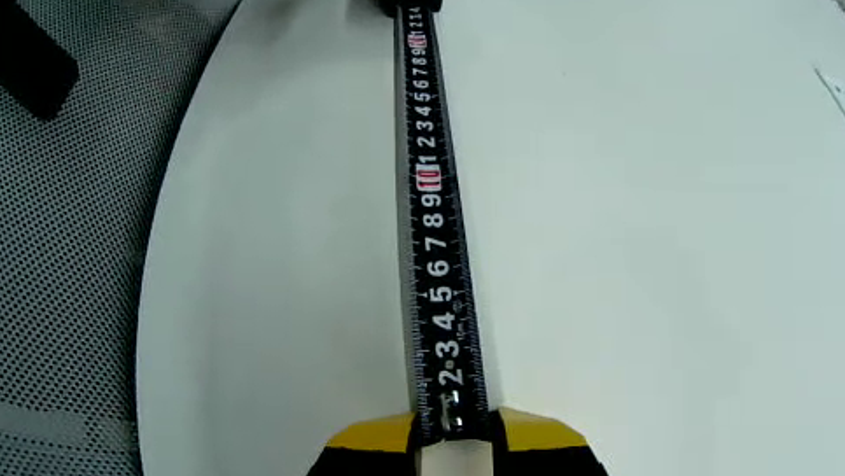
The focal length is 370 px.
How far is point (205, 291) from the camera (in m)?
0.150
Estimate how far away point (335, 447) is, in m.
0.080
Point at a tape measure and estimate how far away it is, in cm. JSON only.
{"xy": [445, 356], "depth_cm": 12.1}
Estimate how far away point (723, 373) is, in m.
0.123
